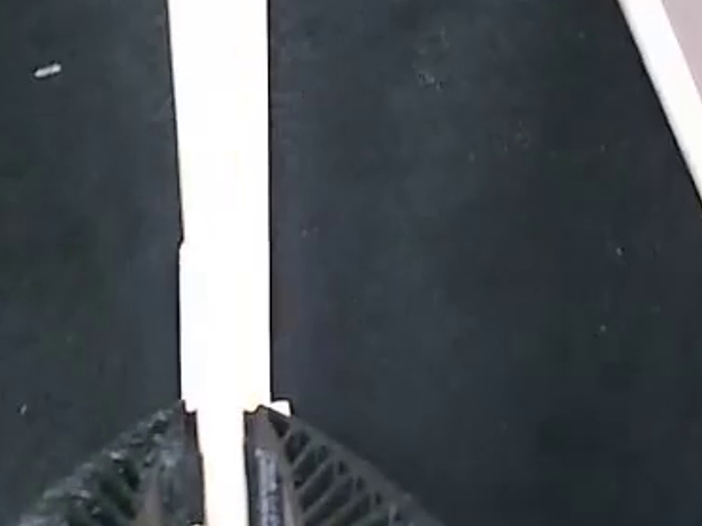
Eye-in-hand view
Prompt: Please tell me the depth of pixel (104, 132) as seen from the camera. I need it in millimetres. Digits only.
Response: 157

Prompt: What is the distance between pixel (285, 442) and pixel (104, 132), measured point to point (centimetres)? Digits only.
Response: 7.0

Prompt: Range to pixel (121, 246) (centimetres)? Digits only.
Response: 15.9

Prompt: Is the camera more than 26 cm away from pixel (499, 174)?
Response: no

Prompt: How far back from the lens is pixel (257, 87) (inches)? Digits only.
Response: 6.3

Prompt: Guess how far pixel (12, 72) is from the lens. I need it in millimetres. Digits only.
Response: 153

